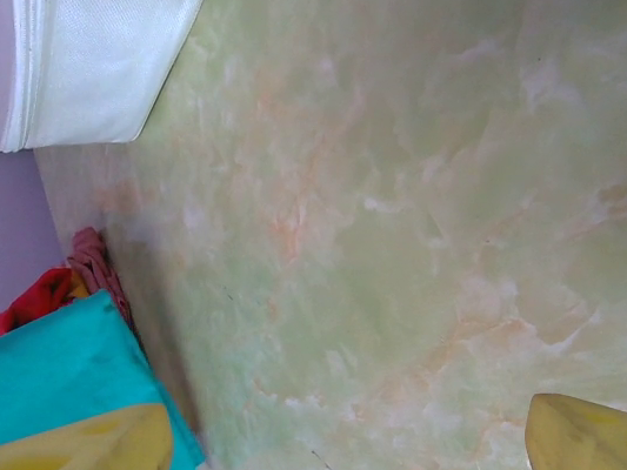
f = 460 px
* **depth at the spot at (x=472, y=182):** 15 cm
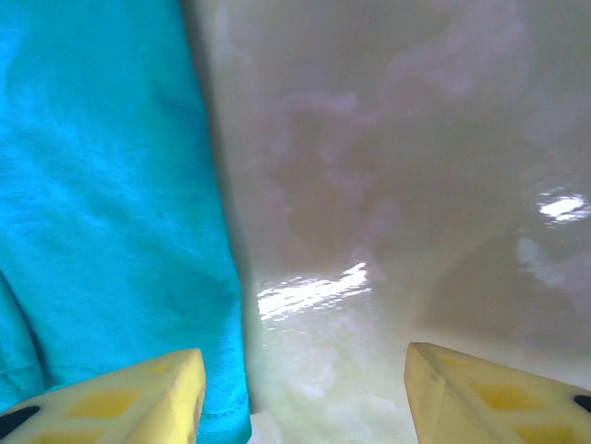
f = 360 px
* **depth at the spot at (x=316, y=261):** 11 cm
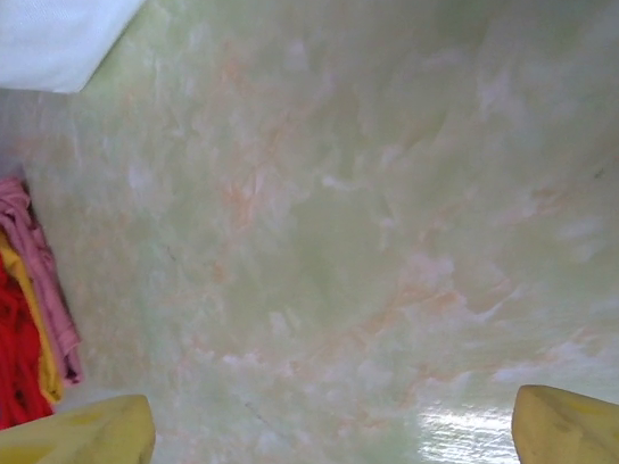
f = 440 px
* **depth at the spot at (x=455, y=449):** 18 cm
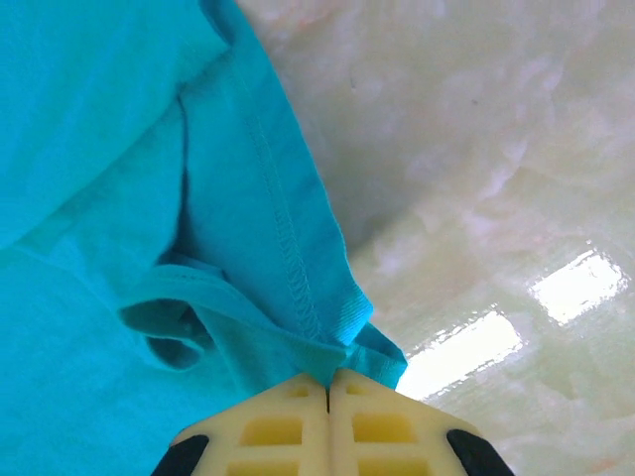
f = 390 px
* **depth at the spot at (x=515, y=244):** 14 cm
